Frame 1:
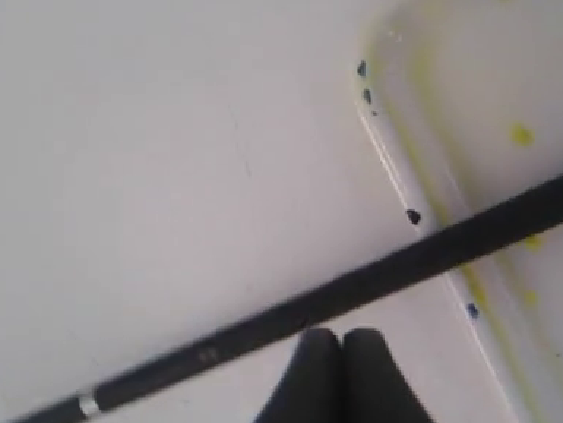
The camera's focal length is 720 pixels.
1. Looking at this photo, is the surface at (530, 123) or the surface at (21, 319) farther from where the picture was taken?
surface at (21, 319)
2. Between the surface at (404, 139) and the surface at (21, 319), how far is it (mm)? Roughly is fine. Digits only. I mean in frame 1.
149
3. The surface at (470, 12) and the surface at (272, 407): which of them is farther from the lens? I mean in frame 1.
surface at (470, 12)
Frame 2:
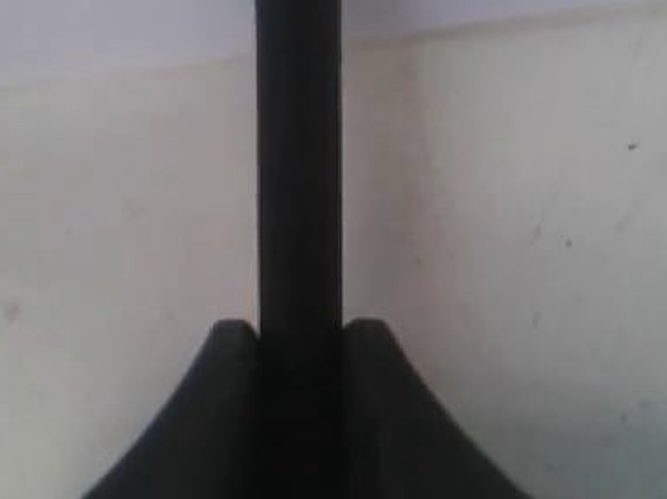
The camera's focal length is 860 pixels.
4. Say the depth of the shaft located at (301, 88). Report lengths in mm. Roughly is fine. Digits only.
102
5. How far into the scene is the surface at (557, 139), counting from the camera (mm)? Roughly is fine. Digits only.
137
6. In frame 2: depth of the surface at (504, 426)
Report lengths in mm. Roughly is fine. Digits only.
138
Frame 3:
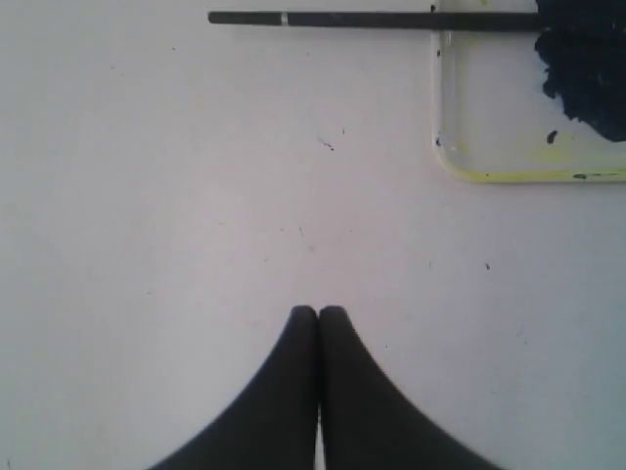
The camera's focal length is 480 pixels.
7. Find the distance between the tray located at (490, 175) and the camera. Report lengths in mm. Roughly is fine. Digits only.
357
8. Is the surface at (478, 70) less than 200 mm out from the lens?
no
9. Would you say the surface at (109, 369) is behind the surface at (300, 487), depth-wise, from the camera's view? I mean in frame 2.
yes
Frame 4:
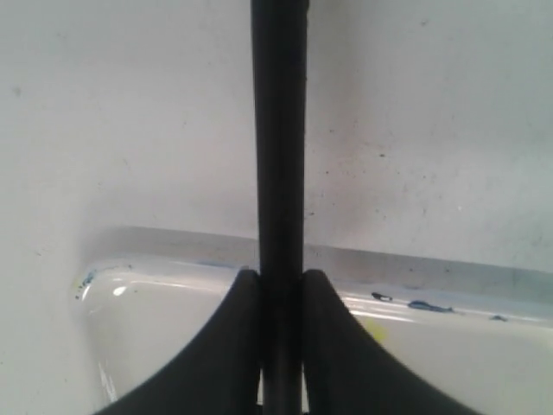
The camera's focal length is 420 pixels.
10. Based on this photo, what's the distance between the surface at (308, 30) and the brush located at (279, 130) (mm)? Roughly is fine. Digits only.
38
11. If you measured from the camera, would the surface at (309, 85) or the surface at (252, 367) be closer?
surface at (252, 367)
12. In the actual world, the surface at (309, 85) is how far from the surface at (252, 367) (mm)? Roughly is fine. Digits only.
77
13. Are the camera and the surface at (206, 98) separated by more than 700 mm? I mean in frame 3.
no
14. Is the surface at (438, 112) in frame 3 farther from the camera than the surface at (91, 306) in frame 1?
yes
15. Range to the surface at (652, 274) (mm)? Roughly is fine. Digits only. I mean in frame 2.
134
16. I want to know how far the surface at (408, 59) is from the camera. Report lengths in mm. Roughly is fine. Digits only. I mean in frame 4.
115
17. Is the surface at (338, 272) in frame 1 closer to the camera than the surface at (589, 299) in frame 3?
yes
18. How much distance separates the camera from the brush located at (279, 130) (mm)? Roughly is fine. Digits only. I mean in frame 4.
97
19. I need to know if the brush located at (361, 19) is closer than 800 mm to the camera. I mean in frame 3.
yes
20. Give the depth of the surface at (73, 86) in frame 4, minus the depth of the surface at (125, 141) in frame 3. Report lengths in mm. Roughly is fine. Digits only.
-251
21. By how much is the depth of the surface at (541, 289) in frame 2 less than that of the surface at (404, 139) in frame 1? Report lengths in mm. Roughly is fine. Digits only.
96
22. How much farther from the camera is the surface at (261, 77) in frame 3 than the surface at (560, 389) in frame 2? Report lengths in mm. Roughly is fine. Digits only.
248
